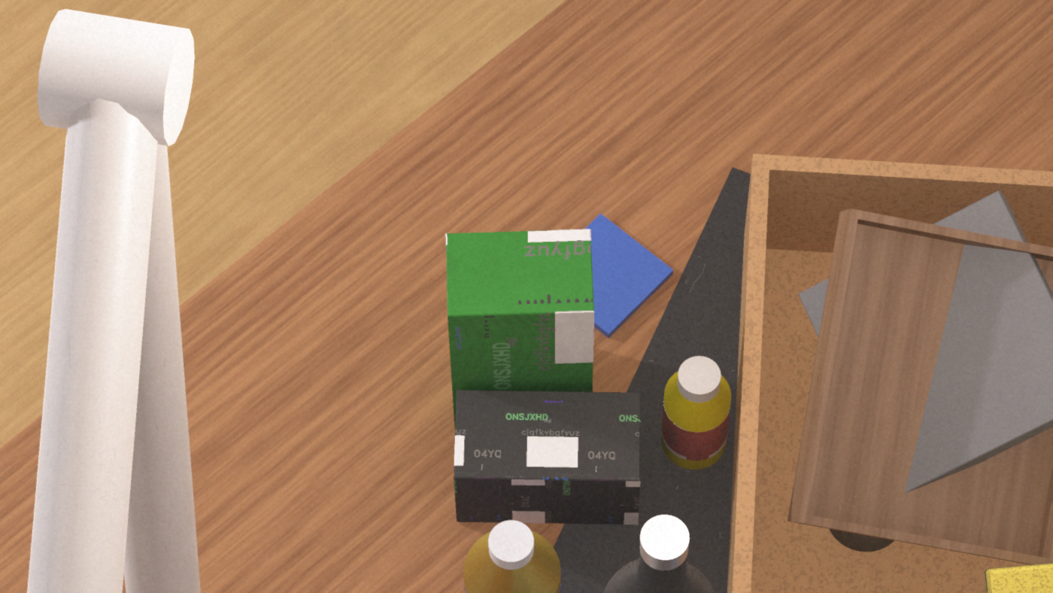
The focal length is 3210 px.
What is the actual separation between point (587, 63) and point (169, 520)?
2.166ft

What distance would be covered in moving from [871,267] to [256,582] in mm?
491

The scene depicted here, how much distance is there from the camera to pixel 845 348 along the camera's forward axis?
87.09 inches

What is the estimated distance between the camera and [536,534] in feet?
7.132

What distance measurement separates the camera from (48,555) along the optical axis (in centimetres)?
163.5

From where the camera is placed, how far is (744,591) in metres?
2.154

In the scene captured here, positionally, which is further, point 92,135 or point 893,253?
point 893,253

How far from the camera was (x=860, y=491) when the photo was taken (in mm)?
2209

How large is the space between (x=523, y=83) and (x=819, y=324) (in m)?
0.363

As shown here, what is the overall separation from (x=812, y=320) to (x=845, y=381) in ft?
0.209

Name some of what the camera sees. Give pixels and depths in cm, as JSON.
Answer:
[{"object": "box", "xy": [547, 457], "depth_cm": 225.1}]

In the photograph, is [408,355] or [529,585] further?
[408,355]

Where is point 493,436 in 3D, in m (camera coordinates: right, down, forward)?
(-0.024, 0.098, 2.259)

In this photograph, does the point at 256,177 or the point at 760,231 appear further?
the point at 256,177

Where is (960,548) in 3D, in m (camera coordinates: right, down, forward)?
(0.296, 0.172, 2.187)

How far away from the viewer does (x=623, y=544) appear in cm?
230.1

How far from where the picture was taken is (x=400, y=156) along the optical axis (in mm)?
2456

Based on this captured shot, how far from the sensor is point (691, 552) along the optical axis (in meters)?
2.298
